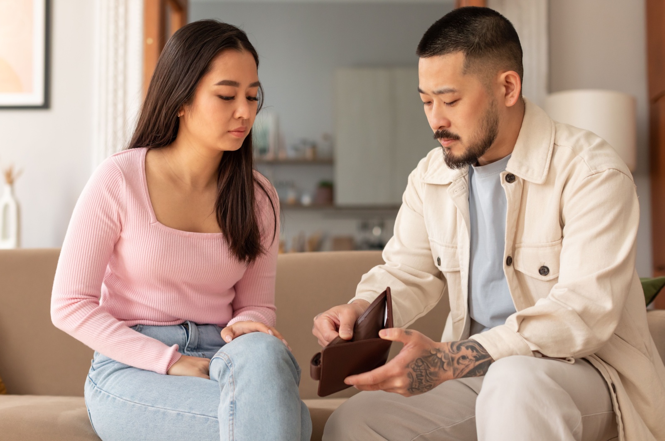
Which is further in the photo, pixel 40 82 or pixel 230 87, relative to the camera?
pixel 40 82

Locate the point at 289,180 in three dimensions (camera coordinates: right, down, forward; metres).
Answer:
(-0.47, -0.43, 6.34)

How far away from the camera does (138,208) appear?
4.39ft

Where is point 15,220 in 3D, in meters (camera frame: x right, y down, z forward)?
(-1.80, 0.00, 3.34)

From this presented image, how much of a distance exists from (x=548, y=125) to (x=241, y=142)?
2.41 ft

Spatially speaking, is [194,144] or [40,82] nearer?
[194,144]

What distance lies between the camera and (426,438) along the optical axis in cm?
122

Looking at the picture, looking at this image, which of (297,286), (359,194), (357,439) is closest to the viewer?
(357,439)

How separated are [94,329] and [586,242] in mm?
1036

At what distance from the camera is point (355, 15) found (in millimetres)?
6262

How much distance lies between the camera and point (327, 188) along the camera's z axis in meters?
6.09

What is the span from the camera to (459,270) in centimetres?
144

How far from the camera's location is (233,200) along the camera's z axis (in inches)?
58.8

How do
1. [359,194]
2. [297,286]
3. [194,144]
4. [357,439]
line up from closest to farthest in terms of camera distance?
[357,439]
[194,144]
[297,286]
[359,194]

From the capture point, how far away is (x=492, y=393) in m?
1.02

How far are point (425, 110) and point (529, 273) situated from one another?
46 centimetres

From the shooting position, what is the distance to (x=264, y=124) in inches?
244

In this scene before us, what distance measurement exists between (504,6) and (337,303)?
7.61 ft

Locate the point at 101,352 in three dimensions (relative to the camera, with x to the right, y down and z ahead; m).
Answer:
(-0.50, 0.29, 1.28)

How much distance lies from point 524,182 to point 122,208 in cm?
92

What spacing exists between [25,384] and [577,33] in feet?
10.7

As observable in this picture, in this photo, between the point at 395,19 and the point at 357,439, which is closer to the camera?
the point at 357,439

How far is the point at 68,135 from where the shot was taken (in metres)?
3.65
